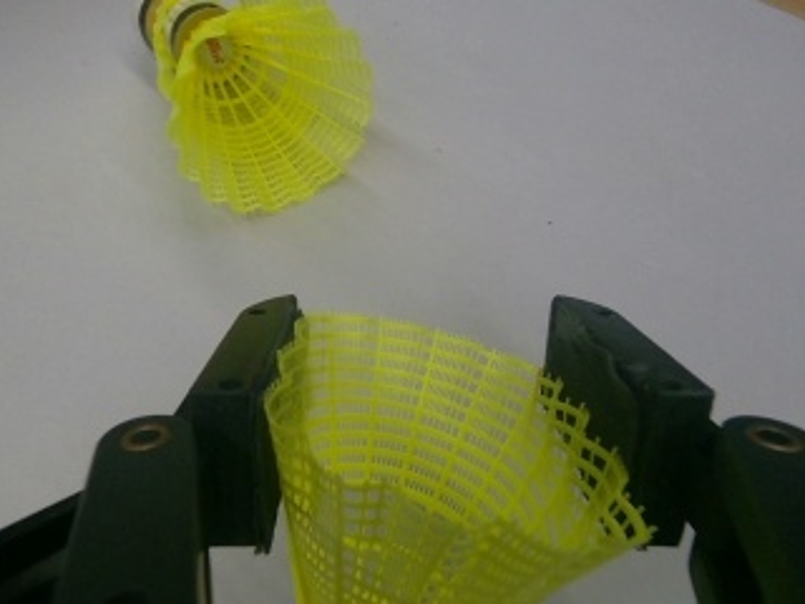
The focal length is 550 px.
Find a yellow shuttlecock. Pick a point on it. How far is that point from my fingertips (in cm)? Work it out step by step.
Where the fingertips would meet: pixel (419, 333), depth ~ 11.2 cm
Yellow shuttlecock: pixel (265, 69), depth ~ 19.1 cm
Ahead = object depth - fingertip depth = 19.1 - 11.2 = 7.9 cm
Right of the fingertips ~ -4.8 cm
Down from the fingertips ~ -8.8 cm
Straight-line distance = sqrt(ahead**2 + right**2 + down**2) = sqrt(7.9**2 + (-4.8)**2 + (-8.8)**2) = 12.8 cm
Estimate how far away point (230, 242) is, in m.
0.178
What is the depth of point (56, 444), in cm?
14.4
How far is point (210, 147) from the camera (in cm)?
18.0
